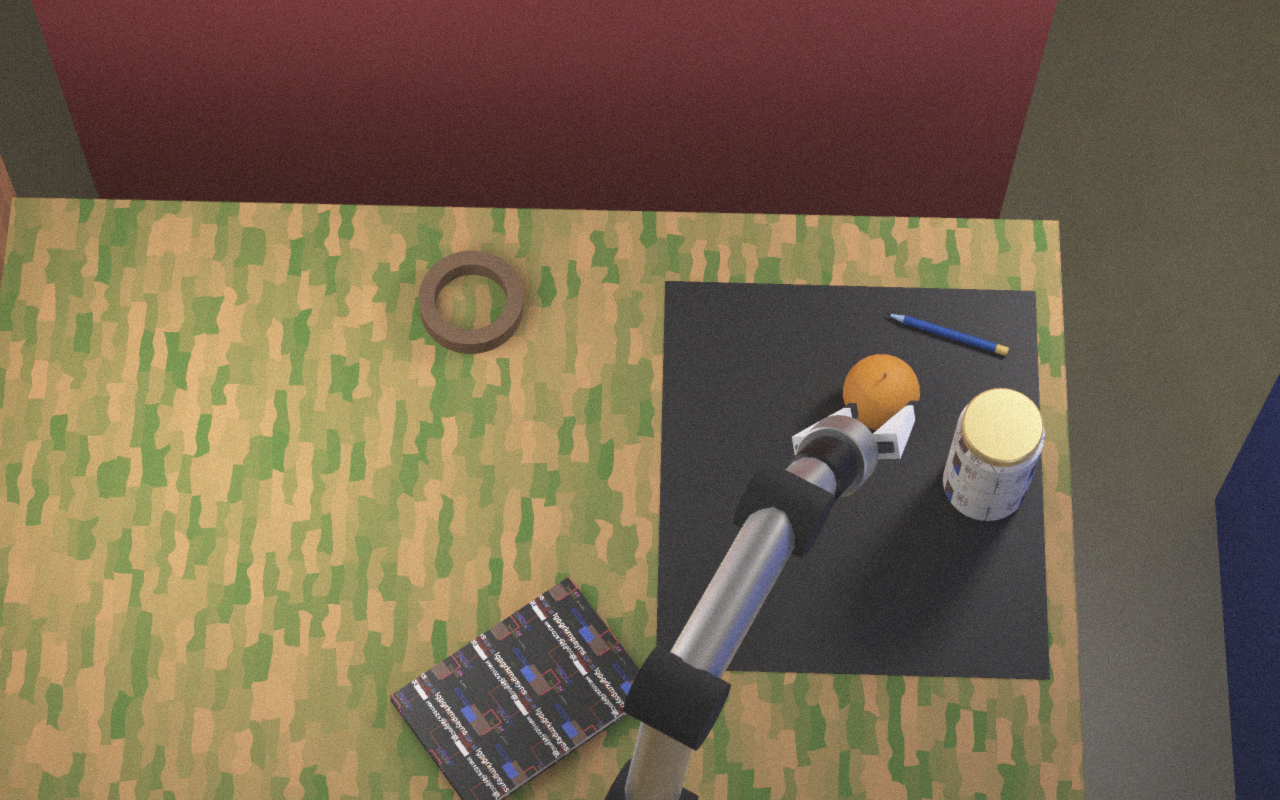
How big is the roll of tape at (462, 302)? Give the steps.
Real size: about 10.8 cm
Endpoints: (419, 302), (523, 302)
Size in pixels = 523 - 419 = 104 px
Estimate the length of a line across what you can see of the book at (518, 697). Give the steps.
Real size: about 21.5 cm
Endpoints: (432, 757), (611, 634)
Size in pixels = sqrt((611 - 432)^2 + (757 - 634)^2) = 217 px
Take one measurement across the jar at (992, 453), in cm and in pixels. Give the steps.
Real size: about 8.4 cm
Endpoints: (952, 442), (1035, 466)
Size in pixels = sqrt((1035 - 952)^2 + (466 - 442)^2) = 86 px
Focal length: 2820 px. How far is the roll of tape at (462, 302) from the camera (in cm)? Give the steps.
Depth = focal length * real size / size in pixels = 2820 * 10.8 / 104 = 292.8 cm
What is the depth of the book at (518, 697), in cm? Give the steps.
Depth = focal length * real size / size in pixels = 2820 * 21.5 / 217 = 279.4 cm
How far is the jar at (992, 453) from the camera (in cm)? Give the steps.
Depth = focal length * real size / size in pixels = 2820 * 8.4 / 86 = 275.4 cm
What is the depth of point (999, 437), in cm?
273.5
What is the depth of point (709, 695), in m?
2.345
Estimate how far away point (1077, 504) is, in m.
3.720
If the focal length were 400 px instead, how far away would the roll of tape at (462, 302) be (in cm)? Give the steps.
Depth = focal length * real size / size in pixels = 400 * 10.8 / 104 = 41.5 cm
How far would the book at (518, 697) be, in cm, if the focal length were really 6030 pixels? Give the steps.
Depth = focal length * real size / size in pixels = 6030 * 21.5 / 217 = 597.4 cm
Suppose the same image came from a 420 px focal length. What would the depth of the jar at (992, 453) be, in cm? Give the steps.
Depth = focal length * real size / size in pixels = 420 * 8.4 / 86 = 41.0 cm
